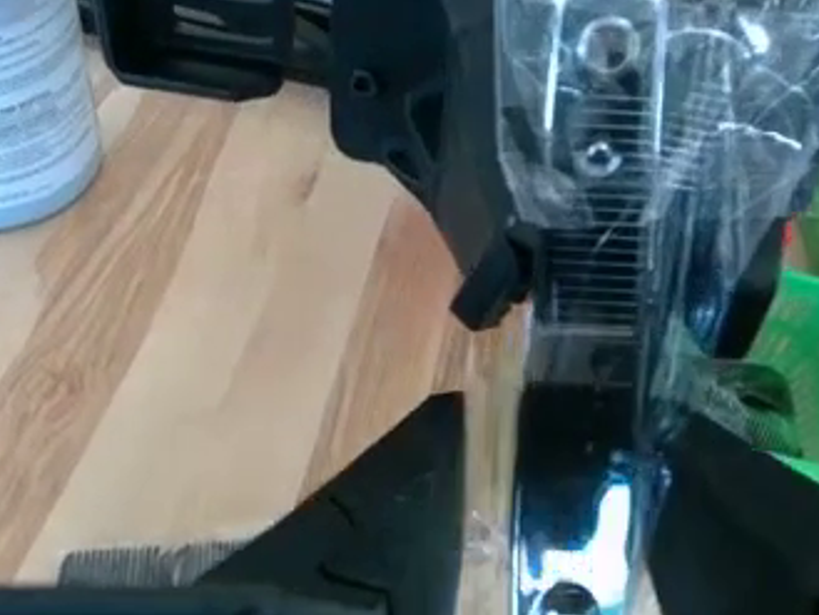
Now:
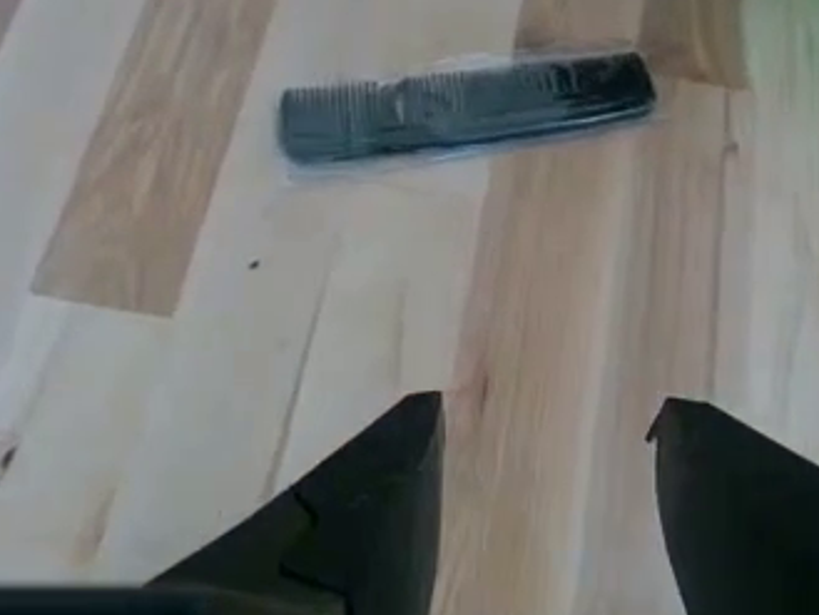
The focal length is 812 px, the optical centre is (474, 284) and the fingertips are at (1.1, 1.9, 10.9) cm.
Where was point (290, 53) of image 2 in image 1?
[79, 514]
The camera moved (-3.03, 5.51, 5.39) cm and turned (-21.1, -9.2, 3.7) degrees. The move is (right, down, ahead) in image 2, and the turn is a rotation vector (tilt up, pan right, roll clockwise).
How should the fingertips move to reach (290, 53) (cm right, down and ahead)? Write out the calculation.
Same point in image 1: (79, 514)
Lens distortion: small
With the camera's turn undone = (79, 514) rotated by (21.1, 9.2, -3.7) degrees = (247, 223)
Parallax in y = 223 - 53 = 170 px
Pixels from centre = 223 - 284 = -61 px
Depth = (focal length × move down - pixels from centre × move ahead) / parallax = (812 × 5.51 - (-61) × 5.39) / 170 = (4474.12 - (-328.79)) / 170 = 4802.91 / 170 = 28.3 cm
Right of the camera = (x - centre x) × depth / focal length = (290 - 474) × 28.3 / 812 = -6.4 cm
Down from the camera = (y - centre y) × depth / focal length = (53 - 284) × 28.3 / 812 = -8.1 cm
From the fingertips = (right, down, depth) - fingertips = (-6.4, -8.1, 28.3) - (1.1, 1.9, 10.9) = (-7.5, -10.0, 17.4) cm
Between the fingers? no
